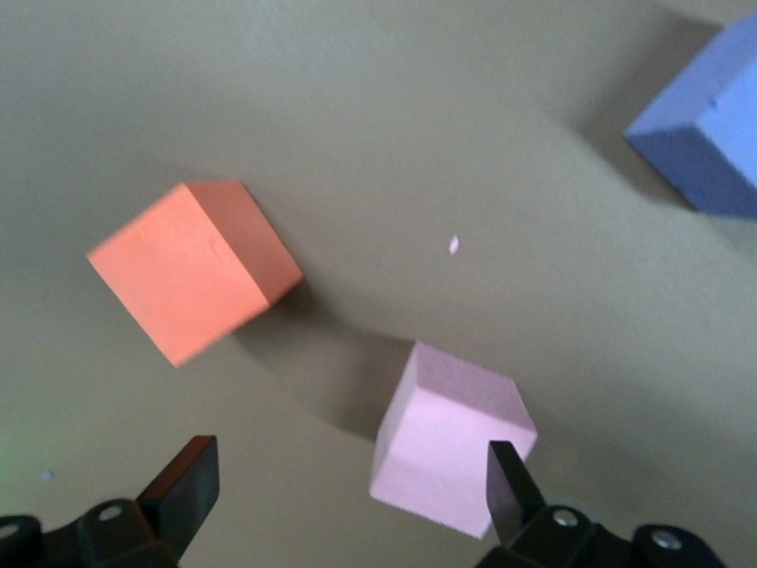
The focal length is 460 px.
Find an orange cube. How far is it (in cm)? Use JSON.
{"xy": [189, 284], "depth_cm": 19.6}
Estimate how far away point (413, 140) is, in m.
0.231
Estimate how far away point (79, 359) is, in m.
0.281
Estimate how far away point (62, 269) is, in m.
0.266
